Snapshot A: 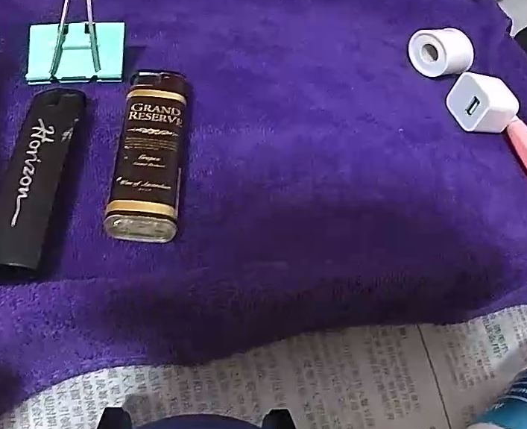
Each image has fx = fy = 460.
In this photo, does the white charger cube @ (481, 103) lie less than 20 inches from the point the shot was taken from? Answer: Yes.
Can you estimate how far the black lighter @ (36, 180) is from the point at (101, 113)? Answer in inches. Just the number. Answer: 2
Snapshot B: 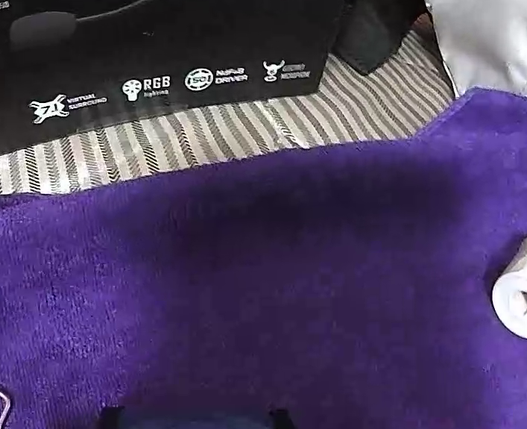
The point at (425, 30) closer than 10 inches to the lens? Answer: No.
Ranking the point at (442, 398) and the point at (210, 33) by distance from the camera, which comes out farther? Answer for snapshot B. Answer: point at (210, 33)
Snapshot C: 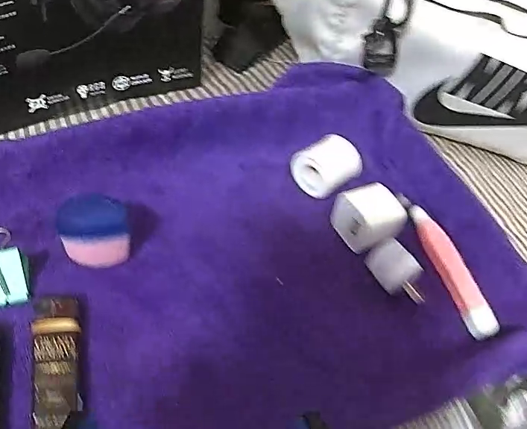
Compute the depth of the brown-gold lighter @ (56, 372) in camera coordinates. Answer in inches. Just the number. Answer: 7
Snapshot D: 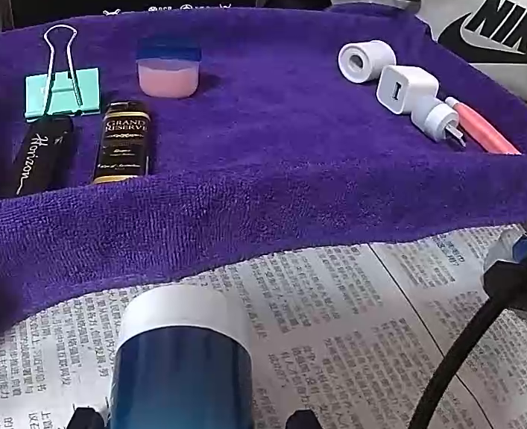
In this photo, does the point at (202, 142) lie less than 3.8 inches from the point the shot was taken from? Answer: No.
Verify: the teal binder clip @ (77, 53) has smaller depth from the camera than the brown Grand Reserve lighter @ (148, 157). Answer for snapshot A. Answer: No.
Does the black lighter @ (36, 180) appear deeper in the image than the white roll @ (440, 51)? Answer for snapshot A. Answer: No.
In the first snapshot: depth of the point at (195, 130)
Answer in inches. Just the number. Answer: 7
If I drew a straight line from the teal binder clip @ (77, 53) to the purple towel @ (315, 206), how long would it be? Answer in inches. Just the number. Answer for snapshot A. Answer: 5
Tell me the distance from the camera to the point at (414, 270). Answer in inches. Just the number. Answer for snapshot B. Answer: 6
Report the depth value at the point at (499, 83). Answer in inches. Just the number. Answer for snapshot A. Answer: 9
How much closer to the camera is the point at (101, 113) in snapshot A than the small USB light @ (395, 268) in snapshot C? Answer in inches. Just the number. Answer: 2
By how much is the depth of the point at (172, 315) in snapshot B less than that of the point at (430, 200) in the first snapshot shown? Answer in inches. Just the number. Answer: 2
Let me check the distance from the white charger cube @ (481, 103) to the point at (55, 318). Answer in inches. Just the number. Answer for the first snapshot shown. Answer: 9
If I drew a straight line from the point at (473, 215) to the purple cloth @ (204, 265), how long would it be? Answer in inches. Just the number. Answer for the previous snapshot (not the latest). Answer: 6
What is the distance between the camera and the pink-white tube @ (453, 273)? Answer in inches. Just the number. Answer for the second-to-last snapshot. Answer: 10
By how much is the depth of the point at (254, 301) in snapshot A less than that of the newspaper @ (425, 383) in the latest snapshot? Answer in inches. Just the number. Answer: 1
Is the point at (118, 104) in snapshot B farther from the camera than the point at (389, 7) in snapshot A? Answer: No.
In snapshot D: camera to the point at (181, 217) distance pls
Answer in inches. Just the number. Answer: 6
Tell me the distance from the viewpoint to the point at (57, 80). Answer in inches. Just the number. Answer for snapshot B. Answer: 6
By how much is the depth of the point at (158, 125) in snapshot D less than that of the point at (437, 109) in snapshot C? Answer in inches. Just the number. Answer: 4
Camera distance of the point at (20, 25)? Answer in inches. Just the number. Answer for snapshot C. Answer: 10
